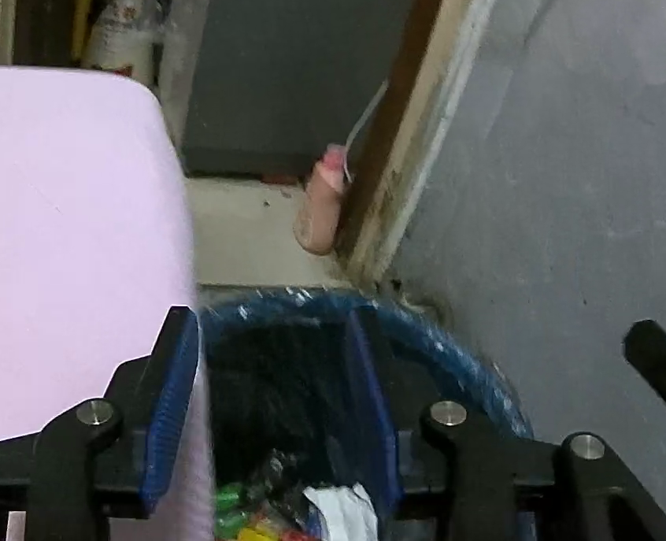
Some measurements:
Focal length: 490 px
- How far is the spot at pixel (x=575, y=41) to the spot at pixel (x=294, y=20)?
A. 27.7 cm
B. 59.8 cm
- B.
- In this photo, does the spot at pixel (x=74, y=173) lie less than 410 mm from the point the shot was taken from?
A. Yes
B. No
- A.
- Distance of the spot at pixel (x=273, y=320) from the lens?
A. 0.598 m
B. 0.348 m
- B.
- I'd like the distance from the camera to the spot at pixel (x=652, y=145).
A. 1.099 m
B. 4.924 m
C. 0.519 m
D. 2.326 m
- C.
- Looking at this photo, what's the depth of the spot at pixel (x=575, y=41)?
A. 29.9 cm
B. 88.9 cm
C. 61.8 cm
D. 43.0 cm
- C.
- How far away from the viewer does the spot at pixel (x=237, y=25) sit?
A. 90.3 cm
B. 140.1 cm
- A.
